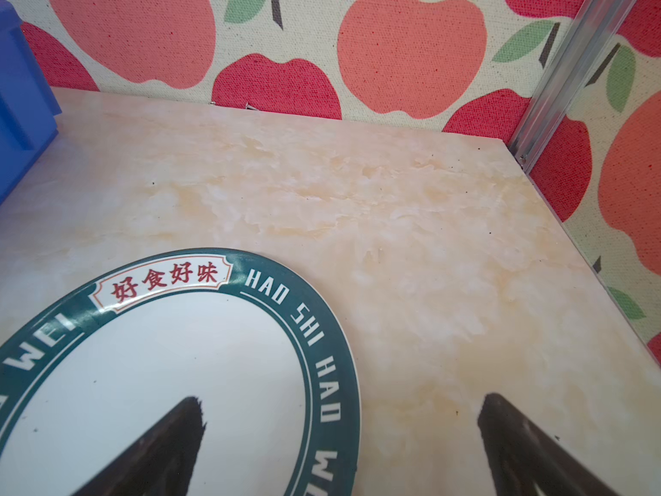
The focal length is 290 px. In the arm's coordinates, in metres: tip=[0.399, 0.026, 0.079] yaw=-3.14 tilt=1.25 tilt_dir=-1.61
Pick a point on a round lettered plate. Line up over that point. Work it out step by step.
Round lettered plate: pixel (171, 393)
Where the gripper would land: (324, 452)
Gap right in the picture ≈ -0.083 m
Gap up in the picture ≈ 0.027 m
Picture right, in the arm's axes = (cos(yaw), sin(yaw)) = (cos(-3.14), sin(-3.14)) = (-1.000, -0.002)
Picture up, in the arm's axes = (-sin(yaw), cos(yaw)) = (0.002, -1.000)
Move = gap right * picture right + gap up * picture up = -0.083 * (-1.000, -0.002) + 0.027 * (0.002, -1.000) = (0.083, -0.027) m
Goal = tip + move = (0.399, 0.026) + (0.083, -0.027) = (0.482, -0.001) m
Length of the move = sqrt(0.083^2 + (-0.027)^2) = 0.087 m
Lined up already (within 0.02 m)? 0.087 >= 0.02, so no
